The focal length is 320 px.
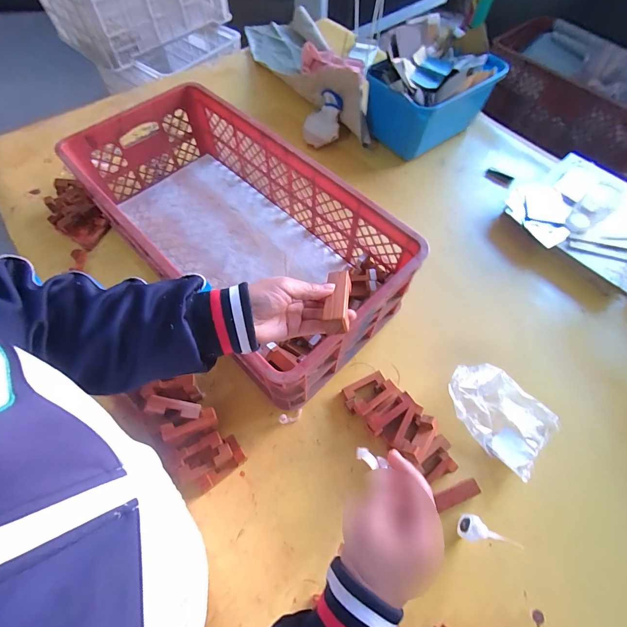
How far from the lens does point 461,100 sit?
73.4cm

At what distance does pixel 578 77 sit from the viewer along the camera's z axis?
1064 mm

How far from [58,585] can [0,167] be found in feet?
3.321

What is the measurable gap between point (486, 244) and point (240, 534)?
2.389 feet

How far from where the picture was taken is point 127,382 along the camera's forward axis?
0.300 meters

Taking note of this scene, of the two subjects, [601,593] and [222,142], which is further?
[222,142]

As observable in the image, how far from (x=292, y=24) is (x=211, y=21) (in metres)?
0.391

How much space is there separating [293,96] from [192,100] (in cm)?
33.2

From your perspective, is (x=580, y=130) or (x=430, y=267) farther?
(x=580, y=130)

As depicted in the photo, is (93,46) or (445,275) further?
(93,46)

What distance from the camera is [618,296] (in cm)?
66.8

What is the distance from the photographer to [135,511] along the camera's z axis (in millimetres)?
212

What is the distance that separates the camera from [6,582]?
5.93 inches

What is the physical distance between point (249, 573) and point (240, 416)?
0.723 ft

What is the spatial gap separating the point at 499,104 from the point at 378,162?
70.2 cm

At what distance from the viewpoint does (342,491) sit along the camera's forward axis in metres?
0.506

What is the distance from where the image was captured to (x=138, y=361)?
29.0 cm

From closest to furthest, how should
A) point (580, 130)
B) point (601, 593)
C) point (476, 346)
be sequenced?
point (601, 593)
point (476, 346)
point (580, 130)

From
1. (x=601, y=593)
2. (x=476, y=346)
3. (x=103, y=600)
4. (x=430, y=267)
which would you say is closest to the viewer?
(x=103, y=600)

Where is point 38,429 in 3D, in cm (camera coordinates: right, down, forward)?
(-16.0, 6.7, 18.8)

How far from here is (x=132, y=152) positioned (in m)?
0.701

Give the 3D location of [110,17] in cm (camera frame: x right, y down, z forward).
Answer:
(-68.2, -99.6, 108.2)

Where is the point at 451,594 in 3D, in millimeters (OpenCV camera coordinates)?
(194, 394, 459)
